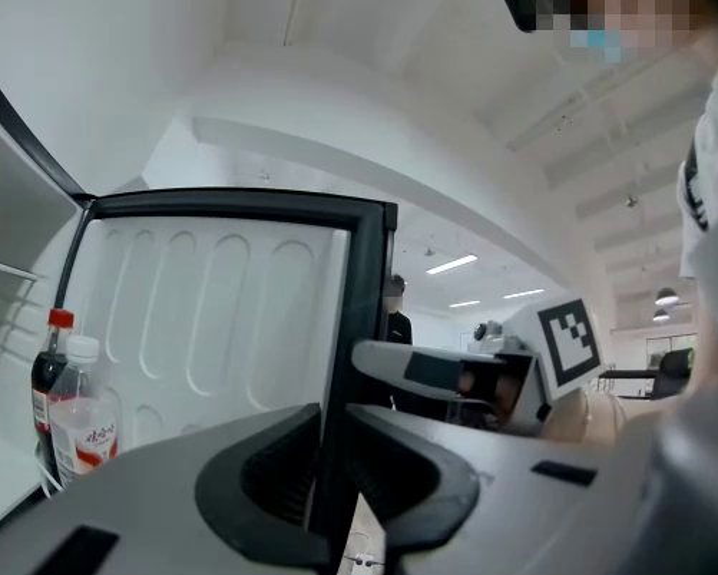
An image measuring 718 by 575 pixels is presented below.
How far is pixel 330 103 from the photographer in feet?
3.905

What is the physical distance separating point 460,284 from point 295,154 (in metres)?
5.667

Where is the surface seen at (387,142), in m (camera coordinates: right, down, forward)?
(0.211, -0.976, 1.321)

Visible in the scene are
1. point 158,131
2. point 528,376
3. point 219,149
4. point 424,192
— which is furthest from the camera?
point 219,149

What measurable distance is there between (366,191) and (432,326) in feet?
14.487

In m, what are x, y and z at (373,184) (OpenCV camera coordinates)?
(0.109, -0.719, 1.439)

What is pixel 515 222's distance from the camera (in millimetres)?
1879

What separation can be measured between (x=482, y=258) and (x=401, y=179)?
12.389ft

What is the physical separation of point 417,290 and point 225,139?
5.456 meters

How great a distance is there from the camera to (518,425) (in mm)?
102

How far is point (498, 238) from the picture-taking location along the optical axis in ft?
6.256

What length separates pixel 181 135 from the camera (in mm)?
786

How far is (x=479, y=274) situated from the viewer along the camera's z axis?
5086 millimetres

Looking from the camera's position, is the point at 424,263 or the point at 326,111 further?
the point at 424,263

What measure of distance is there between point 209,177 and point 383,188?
68.83 inches

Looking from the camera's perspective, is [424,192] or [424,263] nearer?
[424,192]

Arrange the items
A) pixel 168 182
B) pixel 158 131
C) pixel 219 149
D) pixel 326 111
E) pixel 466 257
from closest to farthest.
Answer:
pixel 158 131 < pixel 168 182 < pixel 326 111 < pixel 219 149 < pixel 466 257

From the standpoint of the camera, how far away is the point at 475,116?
1911 mm

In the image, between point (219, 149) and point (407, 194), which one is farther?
point (219, 149)

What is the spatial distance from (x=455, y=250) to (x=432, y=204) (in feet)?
10.229

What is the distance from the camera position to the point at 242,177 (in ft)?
8.526

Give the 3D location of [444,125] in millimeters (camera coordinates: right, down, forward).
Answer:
(797, -1441, 1650)

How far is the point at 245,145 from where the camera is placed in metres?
1.094
